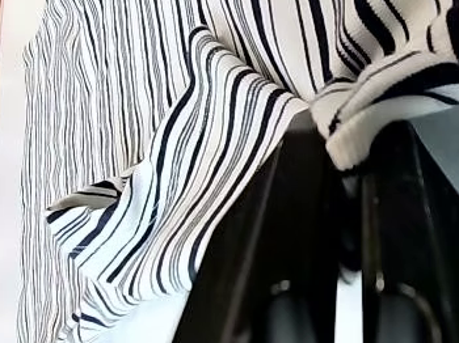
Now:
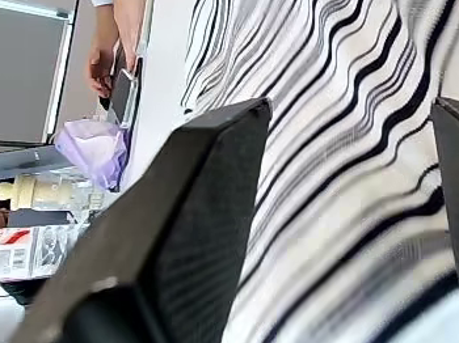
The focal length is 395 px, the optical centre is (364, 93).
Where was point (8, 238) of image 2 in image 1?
out of view
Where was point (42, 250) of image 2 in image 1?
out of view
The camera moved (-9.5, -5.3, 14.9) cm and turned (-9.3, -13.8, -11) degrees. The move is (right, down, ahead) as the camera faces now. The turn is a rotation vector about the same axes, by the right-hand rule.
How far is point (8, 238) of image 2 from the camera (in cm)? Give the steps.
In image 1: out of view, so can't triangulate
Depth by eye ~ 53.5 cm
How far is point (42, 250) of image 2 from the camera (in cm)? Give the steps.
In image 1: out of view, so can't triangulate
Depth by eye ~ 54.7 cm
